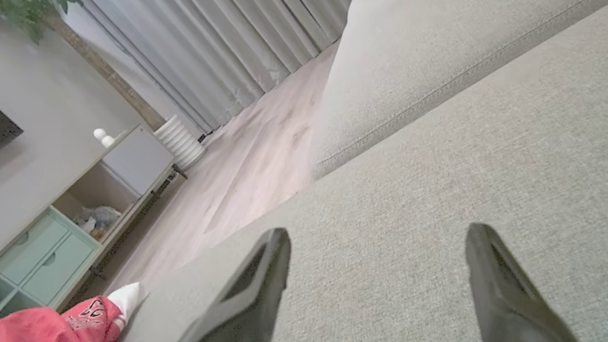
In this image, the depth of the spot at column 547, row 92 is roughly 0.30 m.
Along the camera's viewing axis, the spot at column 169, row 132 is 3.52 m out.
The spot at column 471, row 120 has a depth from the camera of 0.35 m.
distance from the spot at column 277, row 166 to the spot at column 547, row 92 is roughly 1.80 m
